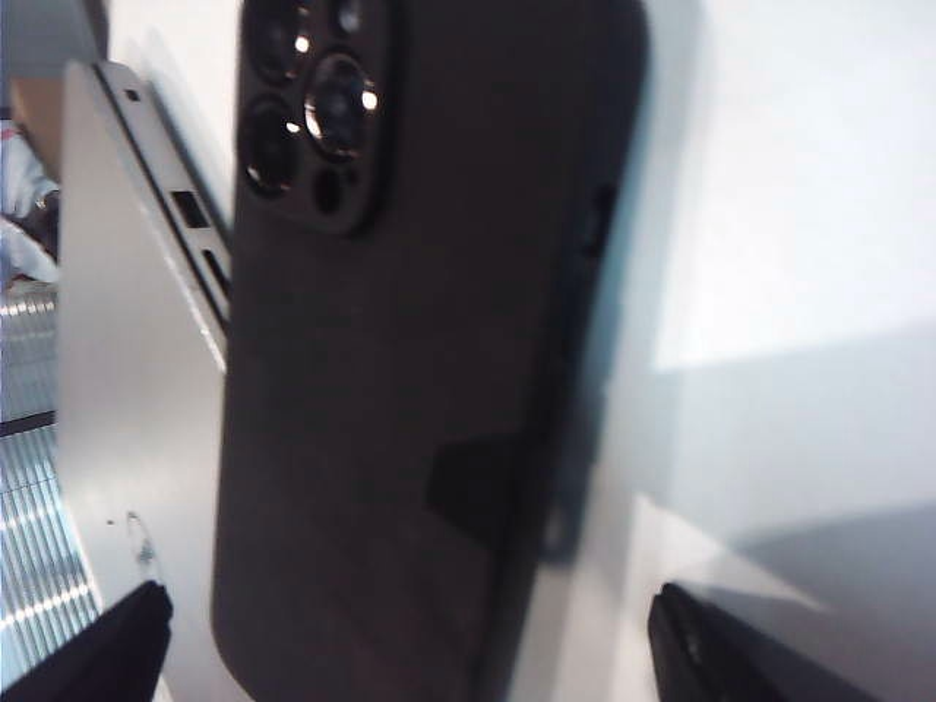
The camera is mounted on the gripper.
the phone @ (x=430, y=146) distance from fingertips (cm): 7
